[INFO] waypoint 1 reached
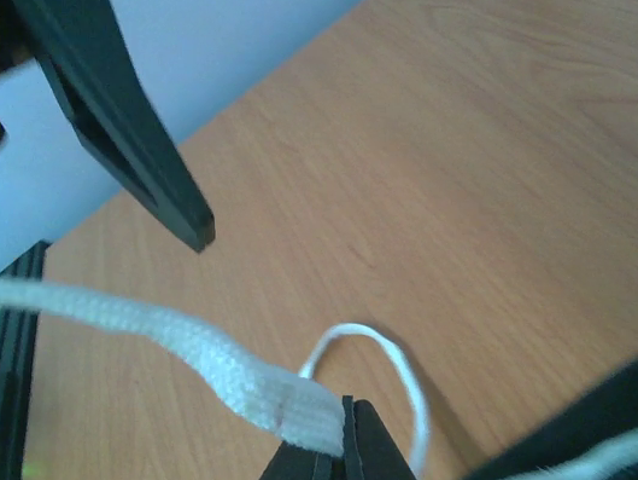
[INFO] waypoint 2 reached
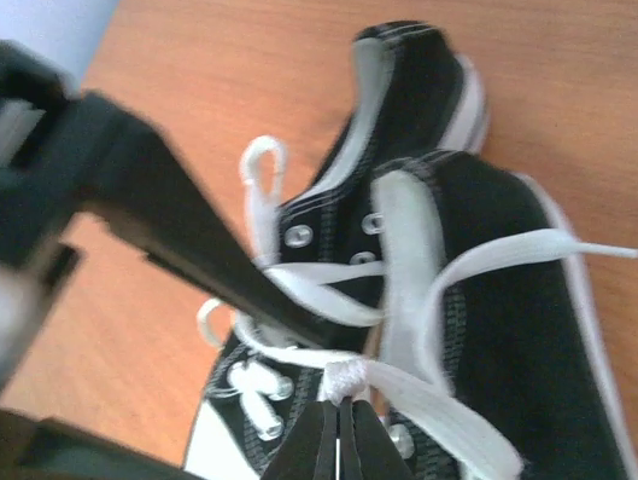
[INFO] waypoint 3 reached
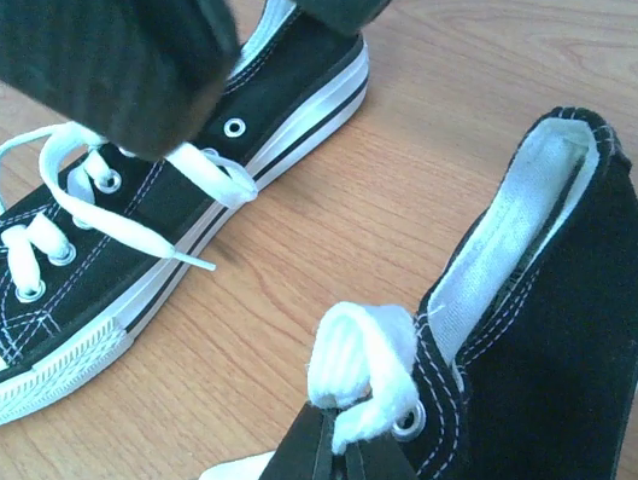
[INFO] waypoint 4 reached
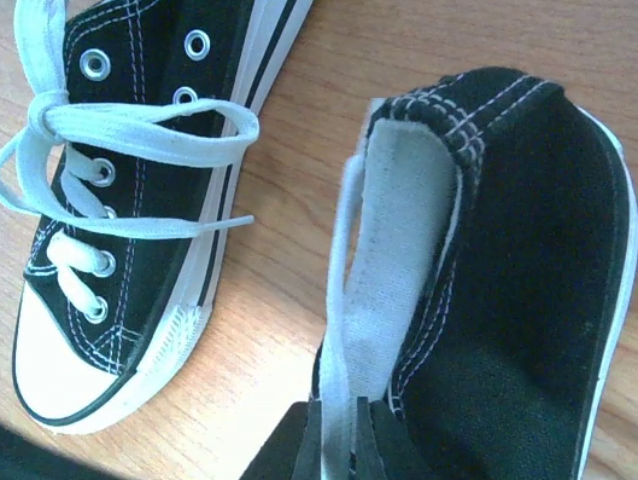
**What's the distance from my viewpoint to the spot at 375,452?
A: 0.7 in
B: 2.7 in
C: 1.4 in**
B

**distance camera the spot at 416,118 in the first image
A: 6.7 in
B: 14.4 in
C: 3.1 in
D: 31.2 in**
B

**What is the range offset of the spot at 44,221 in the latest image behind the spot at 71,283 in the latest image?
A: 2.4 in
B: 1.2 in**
B

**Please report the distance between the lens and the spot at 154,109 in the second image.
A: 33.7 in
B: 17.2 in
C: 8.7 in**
B

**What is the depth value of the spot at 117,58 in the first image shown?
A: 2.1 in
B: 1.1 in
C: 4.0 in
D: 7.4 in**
C

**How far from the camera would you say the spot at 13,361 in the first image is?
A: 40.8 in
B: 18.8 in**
B

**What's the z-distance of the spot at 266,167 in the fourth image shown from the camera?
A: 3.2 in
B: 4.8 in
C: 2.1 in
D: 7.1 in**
D

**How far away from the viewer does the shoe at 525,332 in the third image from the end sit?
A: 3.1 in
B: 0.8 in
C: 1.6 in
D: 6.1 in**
D

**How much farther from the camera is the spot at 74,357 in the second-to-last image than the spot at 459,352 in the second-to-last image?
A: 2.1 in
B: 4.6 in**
A

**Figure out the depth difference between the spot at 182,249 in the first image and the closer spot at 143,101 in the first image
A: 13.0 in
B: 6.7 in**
A

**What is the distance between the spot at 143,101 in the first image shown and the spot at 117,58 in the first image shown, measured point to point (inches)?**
0.4 in

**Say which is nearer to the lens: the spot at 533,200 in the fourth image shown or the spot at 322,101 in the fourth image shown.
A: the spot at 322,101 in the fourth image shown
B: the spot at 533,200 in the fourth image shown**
B

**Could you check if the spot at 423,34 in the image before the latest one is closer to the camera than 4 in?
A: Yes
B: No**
B

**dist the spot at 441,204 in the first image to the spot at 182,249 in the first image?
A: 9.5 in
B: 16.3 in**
A

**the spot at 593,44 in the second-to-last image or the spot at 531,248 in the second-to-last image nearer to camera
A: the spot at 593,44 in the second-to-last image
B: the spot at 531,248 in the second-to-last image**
B

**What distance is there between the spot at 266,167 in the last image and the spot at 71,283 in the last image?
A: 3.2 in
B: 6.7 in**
A

